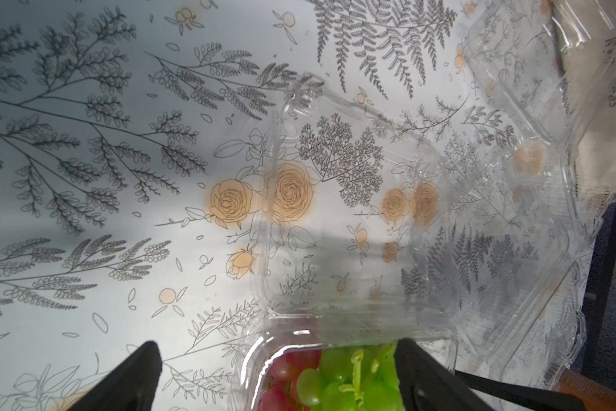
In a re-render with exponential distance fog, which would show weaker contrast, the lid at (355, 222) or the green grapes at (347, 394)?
The lid.
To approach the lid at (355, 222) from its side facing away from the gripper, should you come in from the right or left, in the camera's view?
Right.
